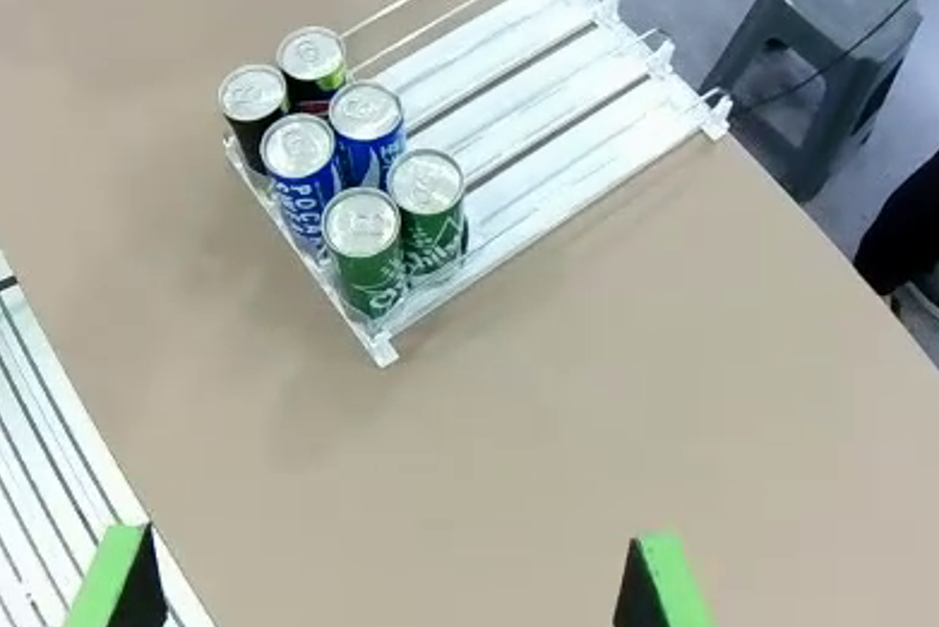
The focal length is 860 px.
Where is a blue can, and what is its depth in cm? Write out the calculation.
Pixel: (298, 142)
Edge pixels: (271, 188), (340, 179)
Apparent size = √((340 − 271)² + (188 − 179)²) = 70 px
Actual size ≈ 4.9 cm
Depth = focal length × actual size ÷ apparent size = 860 × 4.9 ÷ 70 = 60.2 cm
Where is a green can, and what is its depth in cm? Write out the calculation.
Pixel: (363, 234)
Edge pixels: (332, 257), (402, 251)
Apparent size = √((402 − 332)² + (257 − 251)²) = 70 px
Actual size ≈ 4.8 cm
Depth = focal length × actual size ÷ apparent size = 860 × 4.8 ÷ 70 = 59.0 cm
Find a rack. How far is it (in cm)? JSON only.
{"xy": [539, 90], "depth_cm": 75.2}
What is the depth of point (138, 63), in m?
0.808
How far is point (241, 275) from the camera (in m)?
0.716
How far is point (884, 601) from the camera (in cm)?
57.1
